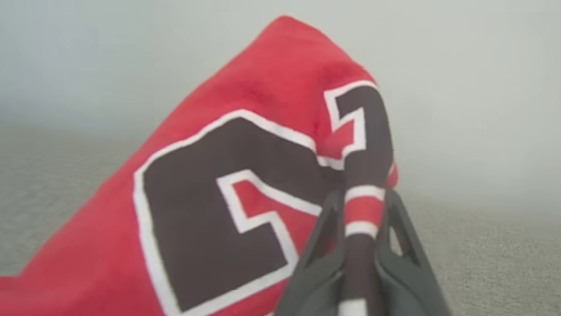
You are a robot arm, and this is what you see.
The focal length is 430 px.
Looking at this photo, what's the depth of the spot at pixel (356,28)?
About 39.1 centimetres
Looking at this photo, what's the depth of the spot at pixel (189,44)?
About 45.9 centimetres
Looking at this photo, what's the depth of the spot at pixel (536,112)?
About 36.6 centimetres
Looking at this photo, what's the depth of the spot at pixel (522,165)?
About 39.5 centimetres
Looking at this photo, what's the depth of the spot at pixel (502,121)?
About 38.2 centimetres
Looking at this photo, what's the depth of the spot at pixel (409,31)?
About 37.5 centimetres
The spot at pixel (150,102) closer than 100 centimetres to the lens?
Yes
